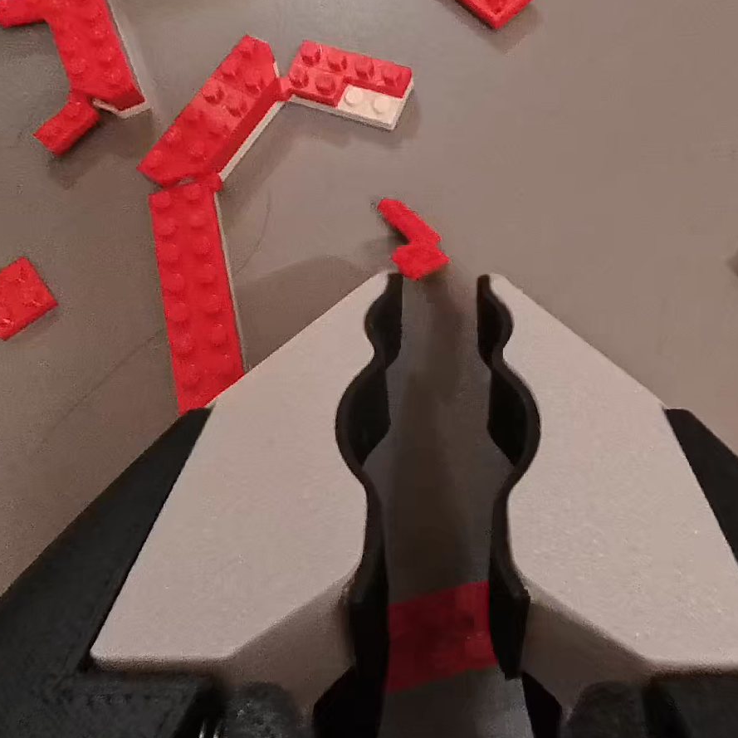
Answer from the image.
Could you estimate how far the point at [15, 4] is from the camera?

20 cm

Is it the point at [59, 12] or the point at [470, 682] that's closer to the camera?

The point at [470, 682]

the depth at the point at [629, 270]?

16 cm

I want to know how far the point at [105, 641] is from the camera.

7 cm

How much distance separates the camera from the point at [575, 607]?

7 cm

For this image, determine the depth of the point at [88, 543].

8 cm

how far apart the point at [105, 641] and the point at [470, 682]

9 cm

